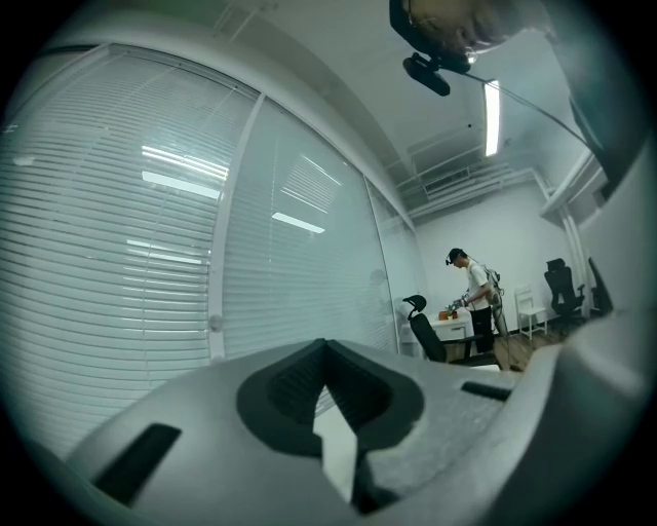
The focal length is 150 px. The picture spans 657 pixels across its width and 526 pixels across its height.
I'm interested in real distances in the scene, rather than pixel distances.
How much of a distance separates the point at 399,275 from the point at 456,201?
8.190ft

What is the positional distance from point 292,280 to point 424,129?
2797 millimetres

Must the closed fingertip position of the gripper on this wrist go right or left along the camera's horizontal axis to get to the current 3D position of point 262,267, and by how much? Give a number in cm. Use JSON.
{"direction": "left", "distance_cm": 21.2}

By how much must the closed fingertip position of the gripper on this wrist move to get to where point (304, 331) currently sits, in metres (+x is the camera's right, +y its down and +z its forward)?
(-0.093, 0.182, 0.391)

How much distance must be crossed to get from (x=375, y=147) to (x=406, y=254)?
181.5 cm

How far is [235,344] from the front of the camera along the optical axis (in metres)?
0.33

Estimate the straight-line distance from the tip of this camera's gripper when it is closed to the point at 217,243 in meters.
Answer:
0.40

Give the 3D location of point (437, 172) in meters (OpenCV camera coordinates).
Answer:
(2.122, -1.773, 2.409)

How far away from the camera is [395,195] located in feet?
7.76

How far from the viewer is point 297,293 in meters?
0.52

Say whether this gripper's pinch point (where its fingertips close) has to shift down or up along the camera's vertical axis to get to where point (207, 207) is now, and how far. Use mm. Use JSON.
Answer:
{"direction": "up", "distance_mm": 210}

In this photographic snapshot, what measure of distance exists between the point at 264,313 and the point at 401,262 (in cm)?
153.4

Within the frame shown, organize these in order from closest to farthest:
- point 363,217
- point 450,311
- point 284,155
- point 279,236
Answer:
1. point 279,236
2. point 284,155
3. point 363,217
4. point 450,311

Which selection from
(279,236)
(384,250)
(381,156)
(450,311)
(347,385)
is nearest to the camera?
(347,385)

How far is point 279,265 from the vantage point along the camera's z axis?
0.50m

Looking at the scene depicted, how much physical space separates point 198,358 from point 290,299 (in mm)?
307

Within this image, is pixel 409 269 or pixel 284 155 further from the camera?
pixel 409 269

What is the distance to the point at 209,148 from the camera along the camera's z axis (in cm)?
37.4

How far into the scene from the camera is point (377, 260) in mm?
1087

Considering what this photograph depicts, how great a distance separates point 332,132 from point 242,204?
123.8cm

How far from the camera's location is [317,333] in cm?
53.8

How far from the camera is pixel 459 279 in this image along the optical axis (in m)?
2.52

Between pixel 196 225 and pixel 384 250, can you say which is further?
pixel 384 250

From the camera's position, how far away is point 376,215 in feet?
4.35

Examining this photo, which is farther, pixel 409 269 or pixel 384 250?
pixel 409 269

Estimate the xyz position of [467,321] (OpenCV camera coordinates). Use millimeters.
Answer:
(1688, 715, 1452)

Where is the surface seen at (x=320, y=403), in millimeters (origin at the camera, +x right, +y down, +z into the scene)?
(-30, 497, 435)
